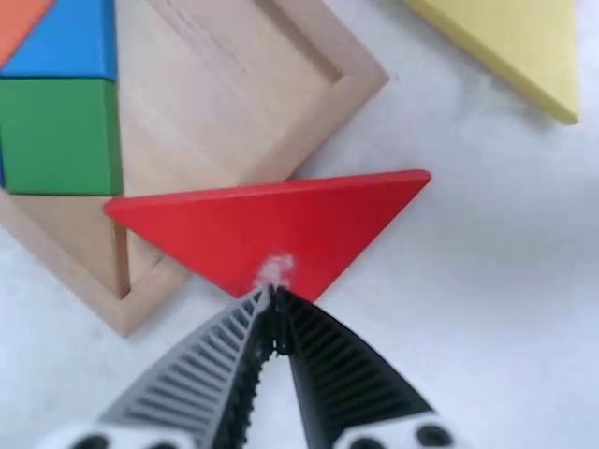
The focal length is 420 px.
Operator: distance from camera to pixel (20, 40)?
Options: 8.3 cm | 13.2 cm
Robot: 13.2 cm
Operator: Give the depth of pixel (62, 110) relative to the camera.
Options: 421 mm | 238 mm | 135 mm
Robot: 135 mm
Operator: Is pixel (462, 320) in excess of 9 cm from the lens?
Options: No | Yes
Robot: Yes
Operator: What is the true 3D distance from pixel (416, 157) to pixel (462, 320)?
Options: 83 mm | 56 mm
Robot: 56 mm
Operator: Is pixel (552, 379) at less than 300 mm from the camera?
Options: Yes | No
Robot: Yes
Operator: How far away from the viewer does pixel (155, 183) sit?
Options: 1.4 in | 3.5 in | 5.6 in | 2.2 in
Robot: 5.6 in
